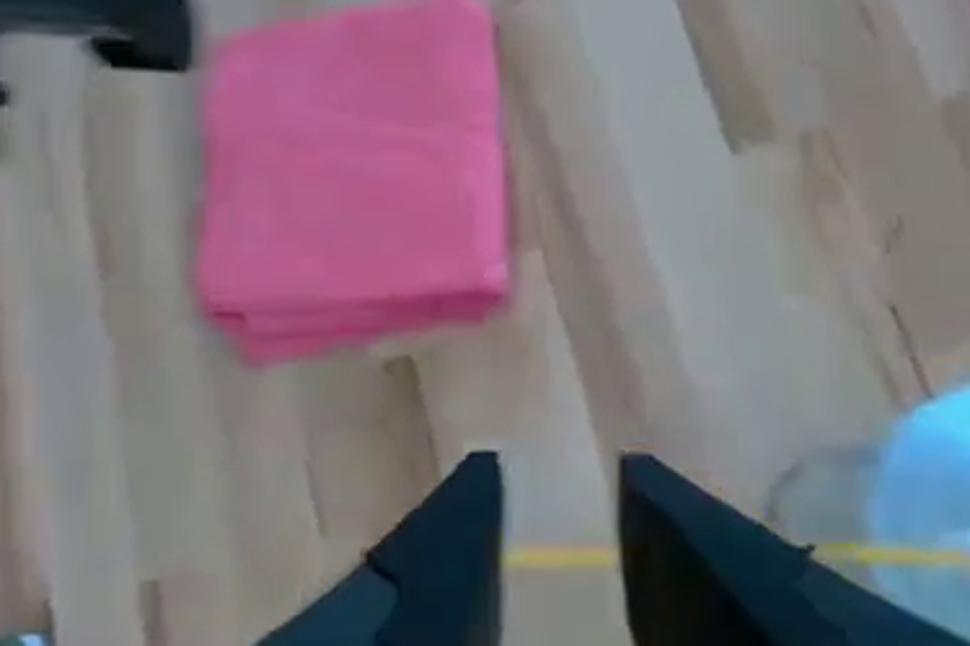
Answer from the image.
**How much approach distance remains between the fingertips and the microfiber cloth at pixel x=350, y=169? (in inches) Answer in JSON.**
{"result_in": 11.7}

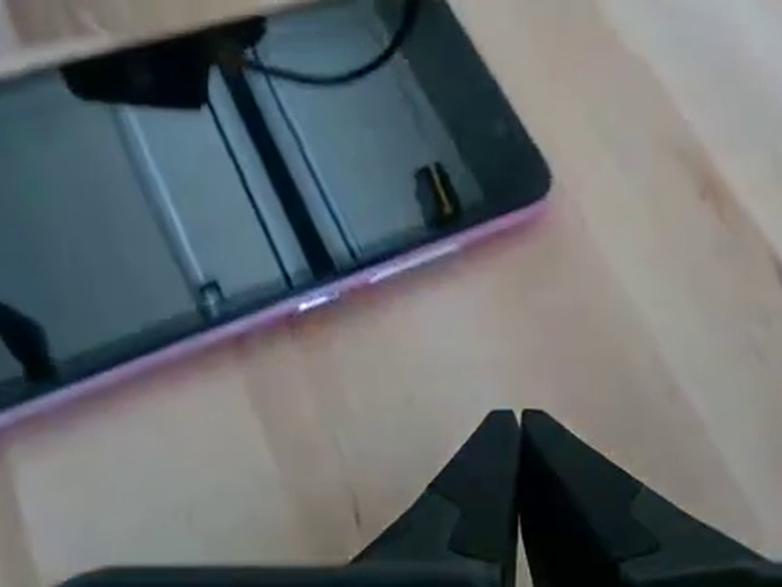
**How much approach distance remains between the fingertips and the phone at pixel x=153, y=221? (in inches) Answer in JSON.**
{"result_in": 1.7}

